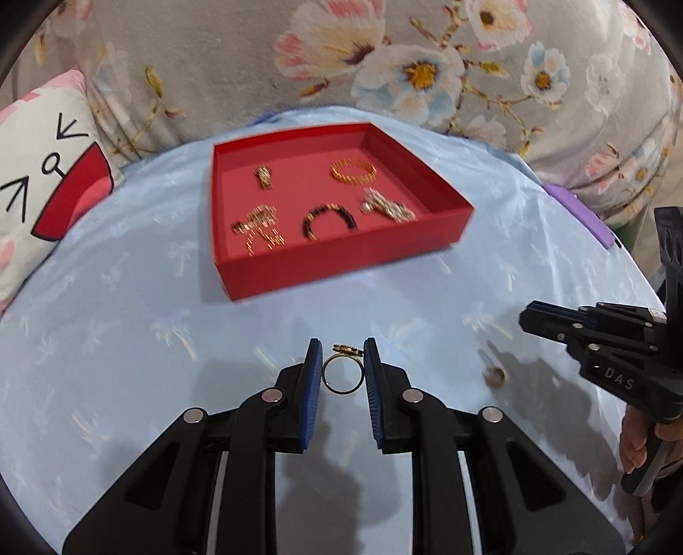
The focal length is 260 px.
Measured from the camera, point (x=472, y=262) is 266 mm away.
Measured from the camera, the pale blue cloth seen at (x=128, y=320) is 171 mm away.
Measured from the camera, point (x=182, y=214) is 274 mm away.
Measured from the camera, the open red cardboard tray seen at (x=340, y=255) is 208 mm away.
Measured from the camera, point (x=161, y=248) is 236 mm away.
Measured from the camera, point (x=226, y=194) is 298 mm away.
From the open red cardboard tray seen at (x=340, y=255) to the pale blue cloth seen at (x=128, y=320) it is 197 mm.
